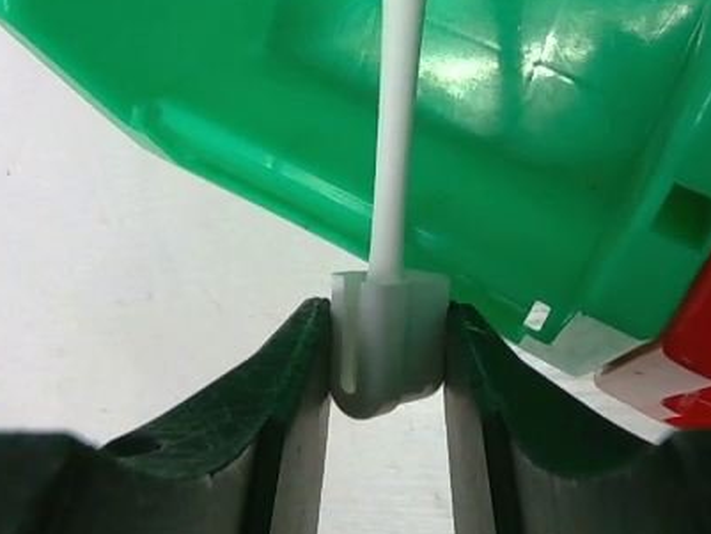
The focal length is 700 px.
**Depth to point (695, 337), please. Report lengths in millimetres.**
119 millimetres or so.

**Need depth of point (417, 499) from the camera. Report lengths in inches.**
8.8 inches, roughly.

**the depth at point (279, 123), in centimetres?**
I'd say 15.5 centimetres.

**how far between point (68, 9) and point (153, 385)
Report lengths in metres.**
I get 0.156 metres.

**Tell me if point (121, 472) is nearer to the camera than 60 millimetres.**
yes

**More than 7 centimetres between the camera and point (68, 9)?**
yes

